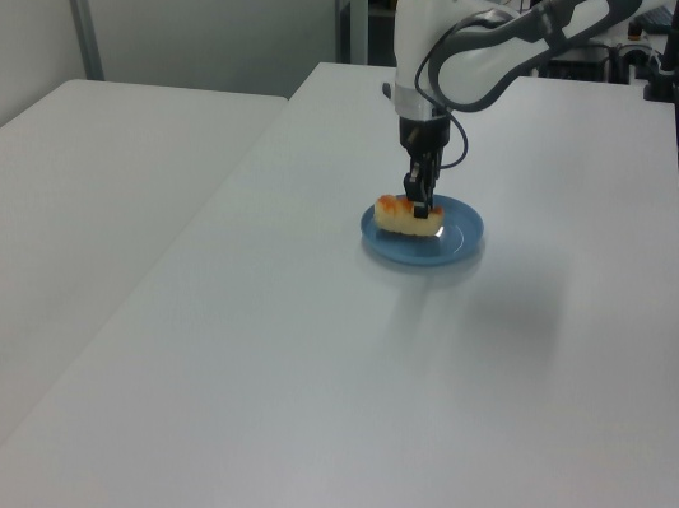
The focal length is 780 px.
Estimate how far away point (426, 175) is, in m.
1.186
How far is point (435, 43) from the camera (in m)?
1.047
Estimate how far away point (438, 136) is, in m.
1.140
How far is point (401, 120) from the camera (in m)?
1.147
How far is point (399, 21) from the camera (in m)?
1.054
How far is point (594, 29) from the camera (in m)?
0.889
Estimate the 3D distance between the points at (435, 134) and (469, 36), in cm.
20.1
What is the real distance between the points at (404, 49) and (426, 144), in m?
0.148
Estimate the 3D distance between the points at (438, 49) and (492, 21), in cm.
8.4
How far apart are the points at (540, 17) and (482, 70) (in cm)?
8.8
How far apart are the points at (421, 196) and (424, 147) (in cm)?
8.0
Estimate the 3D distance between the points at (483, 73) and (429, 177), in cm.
26.1
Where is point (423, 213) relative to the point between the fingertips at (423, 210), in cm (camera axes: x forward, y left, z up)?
-2.7, 0.5, -0.6
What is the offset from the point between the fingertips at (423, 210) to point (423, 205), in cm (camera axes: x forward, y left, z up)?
-3.6, 0.7, 0.5
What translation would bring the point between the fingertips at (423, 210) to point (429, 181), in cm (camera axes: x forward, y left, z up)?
-6.4, 0.3, 4.0
